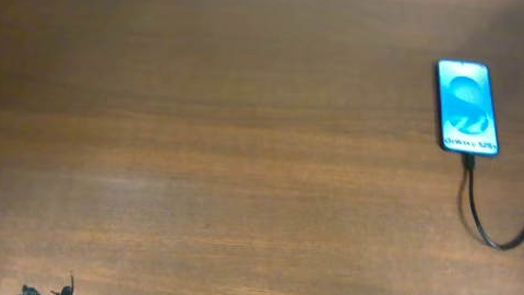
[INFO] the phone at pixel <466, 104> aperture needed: 3.1 in
